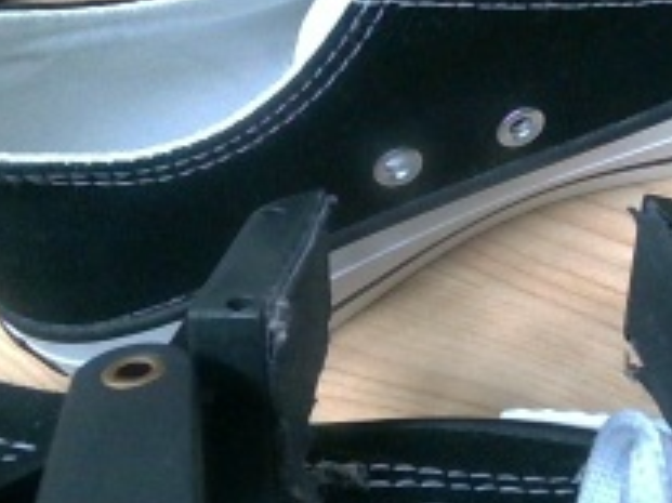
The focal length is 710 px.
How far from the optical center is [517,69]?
110 mm

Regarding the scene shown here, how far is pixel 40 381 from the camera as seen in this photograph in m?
0.172

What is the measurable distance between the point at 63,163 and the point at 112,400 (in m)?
0.052

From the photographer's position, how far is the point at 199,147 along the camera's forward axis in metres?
0.110

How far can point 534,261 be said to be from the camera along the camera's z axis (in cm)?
14.9

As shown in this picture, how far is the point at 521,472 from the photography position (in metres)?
0.079

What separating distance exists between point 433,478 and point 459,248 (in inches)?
3.25

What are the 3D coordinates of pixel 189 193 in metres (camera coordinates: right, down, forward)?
(-0.022, -0.009, 0.113)

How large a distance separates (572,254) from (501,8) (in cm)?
6.3

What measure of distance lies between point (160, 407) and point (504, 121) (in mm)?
76

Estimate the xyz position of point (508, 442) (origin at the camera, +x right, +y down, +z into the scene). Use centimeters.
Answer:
(2.1, 2.3, 8.3)

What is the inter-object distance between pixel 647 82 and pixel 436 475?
80mm

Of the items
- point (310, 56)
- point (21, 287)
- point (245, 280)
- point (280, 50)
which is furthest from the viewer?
point (280, 50)

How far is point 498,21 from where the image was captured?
104 millimetres

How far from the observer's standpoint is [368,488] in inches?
3.16

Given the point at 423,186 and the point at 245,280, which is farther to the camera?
the point at 423,186

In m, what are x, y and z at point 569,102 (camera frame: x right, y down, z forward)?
(0.040, -0.026, 0.117)

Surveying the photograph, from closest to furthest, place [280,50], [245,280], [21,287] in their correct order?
[245,280] → [21,287] → [280,50]

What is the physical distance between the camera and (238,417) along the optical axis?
0.247ft

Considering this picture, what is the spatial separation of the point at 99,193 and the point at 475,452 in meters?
0.068

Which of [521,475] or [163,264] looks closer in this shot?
[521,475]

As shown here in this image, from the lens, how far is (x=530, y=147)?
12.2 centimetres

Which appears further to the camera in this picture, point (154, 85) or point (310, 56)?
point (154, 85)
